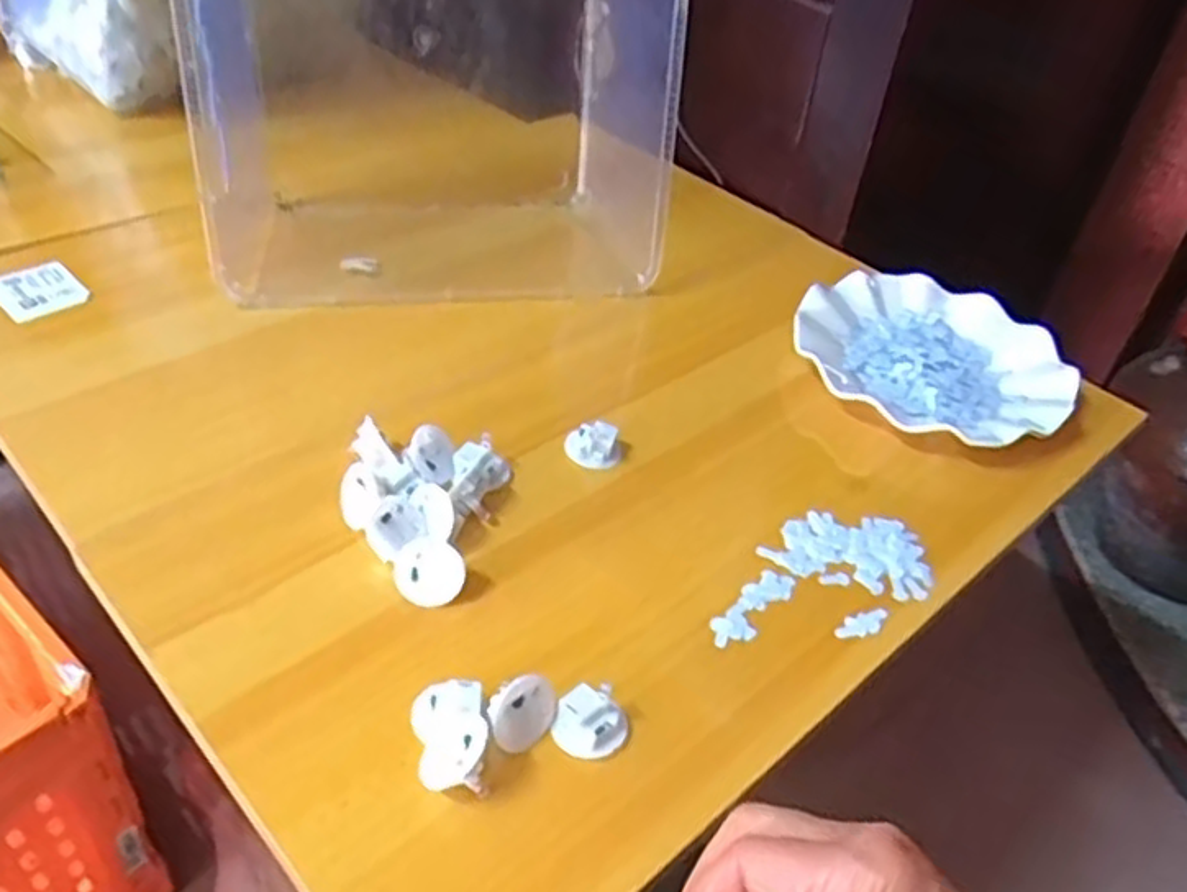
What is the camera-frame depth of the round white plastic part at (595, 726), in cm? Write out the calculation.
Opposite edges: (550, 729), (629, 729)
Real size across the line of sight ≈ 3.4 cm
Apparent size = 629 - 550 = 79 px
Focal length ≈ 960 px
Distance = focal length × real size / apparent size = 960 × 3.4 / 79 = 41.3 cm
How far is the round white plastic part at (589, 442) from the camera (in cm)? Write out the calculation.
Opposite edges: (563, 446), (622, 446)
Real size across the line of sight ≈ 3.5 cm
Apparent size = 622 - 563 = 59 px
Distance = focal length × real size / apparent size = 960 × 3.5 / 59 = 56.9 cm
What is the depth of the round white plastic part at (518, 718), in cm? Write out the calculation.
Opposite edges: (522, 675), (522, 753)
Real size across the line of sight ≈ 3.3 cm
Apparent size = 753 - 675 = 78 px
Distance = focal length × real size / apparent size = 960 × 3.3 / 78 = 40.6 cm
